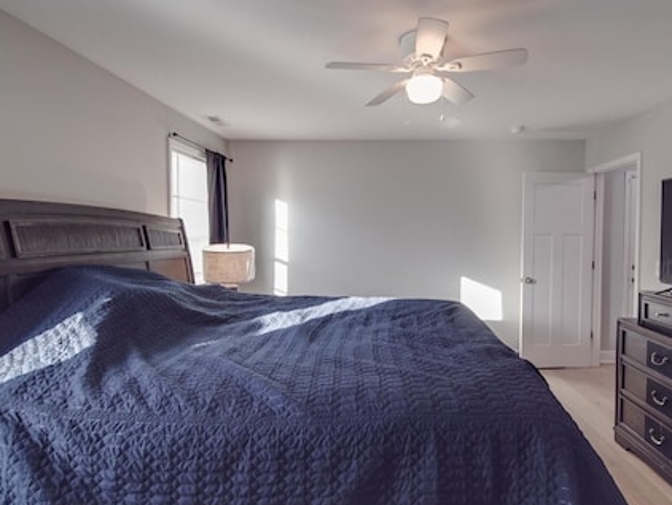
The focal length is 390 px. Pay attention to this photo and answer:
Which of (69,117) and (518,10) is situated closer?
(518,10)

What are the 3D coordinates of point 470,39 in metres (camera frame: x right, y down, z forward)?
(0.72, -1.13, 1.98)

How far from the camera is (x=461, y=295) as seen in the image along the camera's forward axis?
13.9 feet

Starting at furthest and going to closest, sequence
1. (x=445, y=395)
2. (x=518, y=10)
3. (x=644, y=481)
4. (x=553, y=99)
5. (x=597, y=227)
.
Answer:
1. (x=597, y=227)
2. (x=553, y=99)
3. (x=644, y=481)
4. (x=518, y=10)
5. (x=445, y=395)

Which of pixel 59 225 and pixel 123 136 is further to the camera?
pixel 123 136

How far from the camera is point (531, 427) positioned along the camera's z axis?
40.6 inches

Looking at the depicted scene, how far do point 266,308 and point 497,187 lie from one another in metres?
2.96

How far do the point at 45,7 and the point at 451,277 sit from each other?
376cm

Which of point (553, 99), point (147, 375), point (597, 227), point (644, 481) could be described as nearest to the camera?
point (147, 375)

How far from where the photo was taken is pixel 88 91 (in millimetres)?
2589

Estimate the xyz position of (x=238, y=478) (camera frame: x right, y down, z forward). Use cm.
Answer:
(-25, 61, 110)

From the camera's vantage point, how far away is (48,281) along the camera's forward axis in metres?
1.94

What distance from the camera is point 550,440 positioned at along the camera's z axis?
101 cm

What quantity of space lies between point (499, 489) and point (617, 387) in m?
2.08

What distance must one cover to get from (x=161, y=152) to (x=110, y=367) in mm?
2325

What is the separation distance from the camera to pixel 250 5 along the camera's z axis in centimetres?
184

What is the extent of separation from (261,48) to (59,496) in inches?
84.0

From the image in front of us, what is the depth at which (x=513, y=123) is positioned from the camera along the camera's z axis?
3.48 metres

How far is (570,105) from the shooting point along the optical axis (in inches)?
115

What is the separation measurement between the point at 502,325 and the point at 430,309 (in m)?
2.39

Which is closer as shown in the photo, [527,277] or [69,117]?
[69,117]

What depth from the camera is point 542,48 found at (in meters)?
2.05

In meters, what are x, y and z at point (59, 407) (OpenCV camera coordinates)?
(-0.78, 0.45, 1.24)
